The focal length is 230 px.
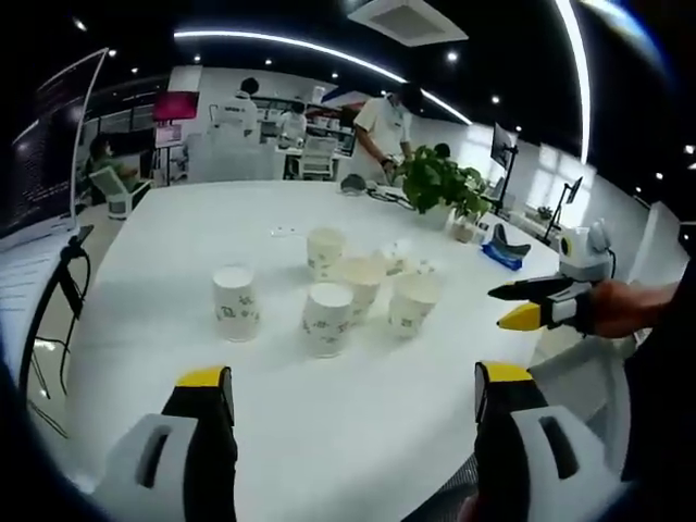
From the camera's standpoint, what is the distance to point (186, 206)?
24.08 inches

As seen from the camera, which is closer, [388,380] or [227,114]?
[388,380]

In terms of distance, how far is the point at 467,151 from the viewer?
4931mm

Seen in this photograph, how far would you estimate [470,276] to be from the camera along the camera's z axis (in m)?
0.585

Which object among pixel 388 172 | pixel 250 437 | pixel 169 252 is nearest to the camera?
pixel 250 437

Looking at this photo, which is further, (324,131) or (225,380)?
(324,131)

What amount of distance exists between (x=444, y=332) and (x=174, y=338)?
1.416 feet

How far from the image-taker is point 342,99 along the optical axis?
4.681 m

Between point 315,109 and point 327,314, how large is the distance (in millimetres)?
5572

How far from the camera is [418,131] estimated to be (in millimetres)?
5720

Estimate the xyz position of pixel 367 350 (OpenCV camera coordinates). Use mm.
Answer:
(18, 126, 310)

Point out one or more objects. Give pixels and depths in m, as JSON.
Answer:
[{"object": "tipped cup", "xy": [405, 256], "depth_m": 0.485}, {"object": "white bench", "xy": [164, 250], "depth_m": 0.388}]

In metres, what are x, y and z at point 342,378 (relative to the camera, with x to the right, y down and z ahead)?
(-0.015, 0.146, 0.262)

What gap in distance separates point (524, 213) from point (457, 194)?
3.834 m

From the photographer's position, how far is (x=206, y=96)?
108.87 inches

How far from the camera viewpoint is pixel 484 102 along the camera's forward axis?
361.4 cm

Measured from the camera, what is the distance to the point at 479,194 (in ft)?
2.525

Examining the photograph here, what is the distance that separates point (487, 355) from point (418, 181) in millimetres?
665
